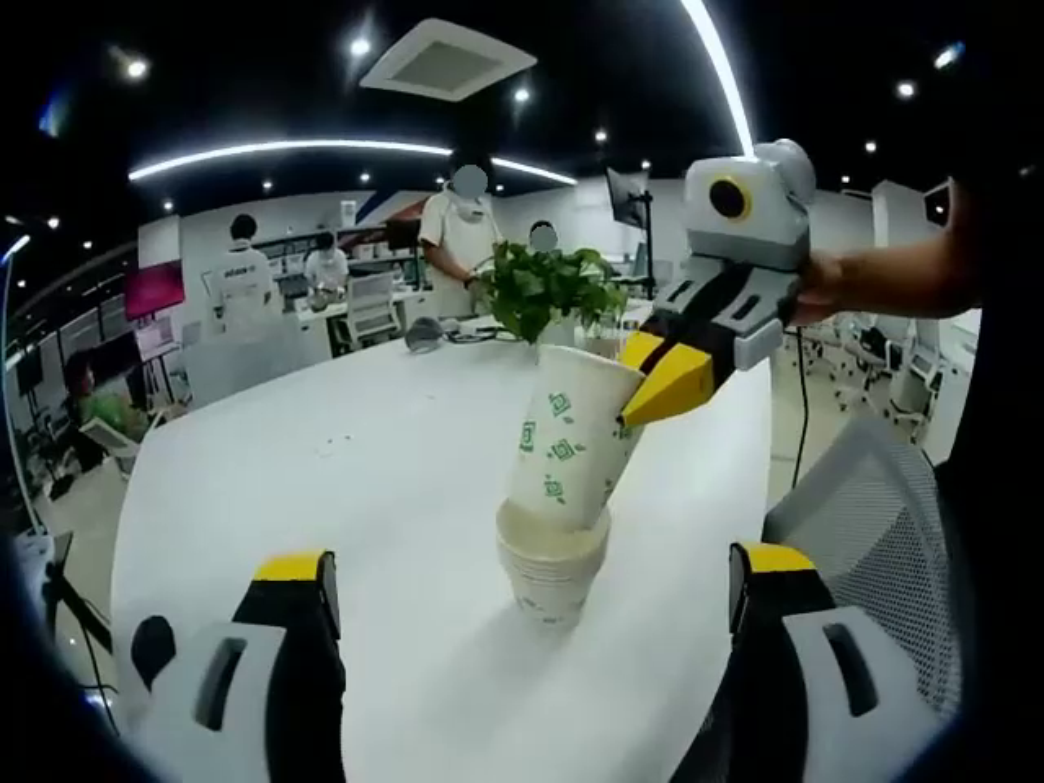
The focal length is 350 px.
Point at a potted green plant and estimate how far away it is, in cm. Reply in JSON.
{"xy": [534, 289], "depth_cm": 76.9}
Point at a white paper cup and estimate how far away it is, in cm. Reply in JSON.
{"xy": [552, 563], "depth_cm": 17.8}
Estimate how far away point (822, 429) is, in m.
1.91
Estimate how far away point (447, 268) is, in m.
1.53
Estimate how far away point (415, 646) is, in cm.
21.0
